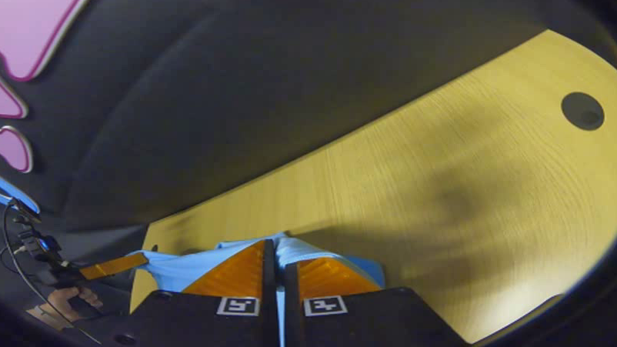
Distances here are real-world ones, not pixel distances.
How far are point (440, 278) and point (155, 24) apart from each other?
334 millimetres

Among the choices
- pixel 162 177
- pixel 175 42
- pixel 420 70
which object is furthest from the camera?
pixel 162 177

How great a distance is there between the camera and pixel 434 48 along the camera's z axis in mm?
216

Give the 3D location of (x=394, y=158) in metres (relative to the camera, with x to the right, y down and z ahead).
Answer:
(0.104, -0.019, 0.285)

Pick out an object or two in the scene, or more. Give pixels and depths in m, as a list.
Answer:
- table (475, 168): 0.205 m

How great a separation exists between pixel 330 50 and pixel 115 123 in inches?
9.56

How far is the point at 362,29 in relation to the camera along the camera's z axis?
184 millimetres

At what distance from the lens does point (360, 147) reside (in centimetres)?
33.1

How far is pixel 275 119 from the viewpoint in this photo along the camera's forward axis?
27.4 cm

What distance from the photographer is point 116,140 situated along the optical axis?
22.2 centimetres

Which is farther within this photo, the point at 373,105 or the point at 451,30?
the point at 373,105

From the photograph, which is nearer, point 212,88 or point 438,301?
point 438,301

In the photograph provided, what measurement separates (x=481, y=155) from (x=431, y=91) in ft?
0.446

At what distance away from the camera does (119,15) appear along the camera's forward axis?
10.4 cm

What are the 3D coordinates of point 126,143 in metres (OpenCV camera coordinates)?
(-0.215, -0.034, 0.232)

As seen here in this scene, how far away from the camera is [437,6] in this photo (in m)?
0.166

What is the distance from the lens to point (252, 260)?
0.113 metres

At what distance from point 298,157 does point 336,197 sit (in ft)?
0.318
